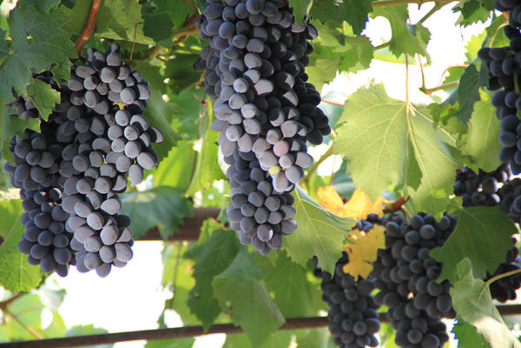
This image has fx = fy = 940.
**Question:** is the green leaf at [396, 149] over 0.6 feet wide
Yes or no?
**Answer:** no

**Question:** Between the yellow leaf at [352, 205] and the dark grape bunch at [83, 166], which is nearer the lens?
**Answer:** the dark grape bunch

